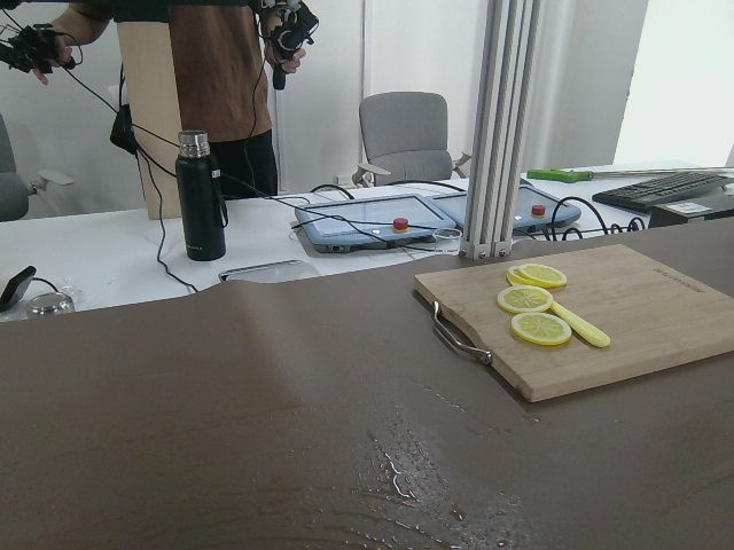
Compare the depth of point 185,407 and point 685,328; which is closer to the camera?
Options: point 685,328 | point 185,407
point 185,407
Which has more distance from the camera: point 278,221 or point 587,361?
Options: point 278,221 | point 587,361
point 278,221
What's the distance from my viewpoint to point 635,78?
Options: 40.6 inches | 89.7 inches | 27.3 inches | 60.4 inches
89.7 inches
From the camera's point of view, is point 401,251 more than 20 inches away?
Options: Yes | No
Yes
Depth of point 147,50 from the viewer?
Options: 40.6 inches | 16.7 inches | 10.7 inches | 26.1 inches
40.6 inches
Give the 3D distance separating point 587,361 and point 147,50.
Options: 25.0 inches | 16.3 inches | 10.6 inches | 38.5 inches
38.5 inches
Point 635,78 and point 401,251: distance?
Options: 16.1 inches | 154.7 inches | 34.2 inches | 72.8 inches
72.8 inches
